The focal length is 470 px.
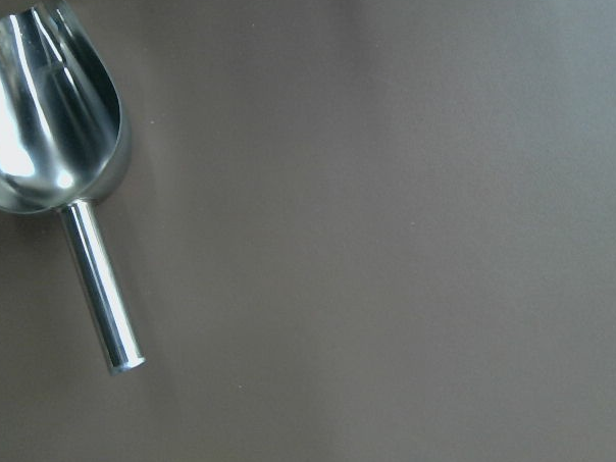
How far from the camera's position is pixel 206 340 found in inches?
11.73

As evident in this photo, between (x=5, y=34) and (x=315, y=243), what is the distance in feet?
0.773

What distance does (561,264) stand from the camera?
28.5 centimetres

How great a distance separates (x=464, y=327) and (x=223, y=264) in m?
0.154

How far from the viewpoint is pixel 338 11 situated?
0.292 meters

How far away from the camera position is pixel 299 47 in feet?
0.962

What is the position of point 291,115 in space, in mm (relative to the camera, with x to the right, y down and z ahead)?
(-10, -72, 294)

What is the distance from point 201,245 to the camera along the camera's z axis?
0.975 feet

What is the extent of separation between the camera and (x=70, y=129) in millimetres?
293

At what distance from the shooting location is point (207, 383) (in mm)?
298

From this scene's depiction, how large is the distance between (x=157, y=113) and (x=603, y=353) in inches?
12.28

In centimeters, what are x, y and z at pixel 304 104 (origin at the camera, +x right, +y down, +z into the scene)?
(-0.2, -7.9, 29.3)

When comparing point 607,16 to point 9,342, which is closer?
point 607,16

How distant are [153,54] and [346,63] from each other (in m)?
0.122

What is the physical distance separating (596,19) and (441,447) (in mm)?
277

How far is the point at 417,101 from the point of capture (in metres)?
0.289

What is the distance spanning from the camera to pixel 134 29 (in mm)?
299

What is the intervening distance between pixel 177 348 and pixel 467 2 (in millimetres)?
280

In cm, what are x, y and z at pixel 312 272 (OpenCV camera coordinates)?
(0.3, 2.6, 29.4)
